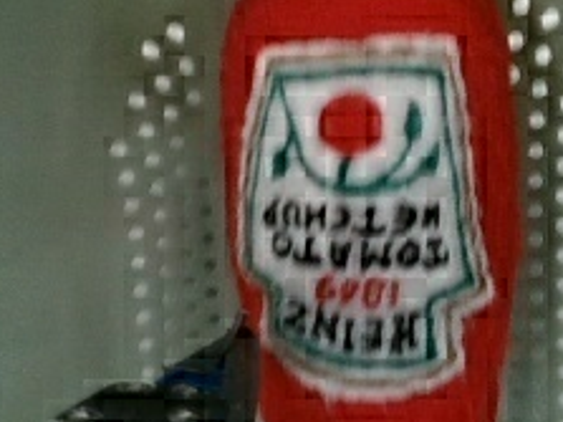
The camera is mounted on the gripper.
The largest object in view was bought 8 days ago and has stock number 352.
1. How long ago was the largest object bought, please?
It was bought 8 days ago.
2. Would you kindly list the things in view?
Red Heinz ketchup item, surface with rows of light dots, dark gripper part
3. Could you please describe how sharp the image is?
The image is rather soft and blocky, with fine details looking blurred.
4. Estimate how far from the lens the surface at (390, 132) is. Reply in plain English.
I'd estimate 0.16 meters.
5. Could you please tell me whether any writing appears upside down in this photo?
Yes, the writing appears upside down.
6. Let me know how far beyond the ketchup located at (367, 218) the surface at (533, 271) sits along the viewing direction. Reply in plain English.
The surface at (533, 271) sits 0.03 meters further back.
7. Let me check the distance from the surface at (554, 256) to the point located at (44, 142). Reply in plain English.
Close to 0.13 meters.
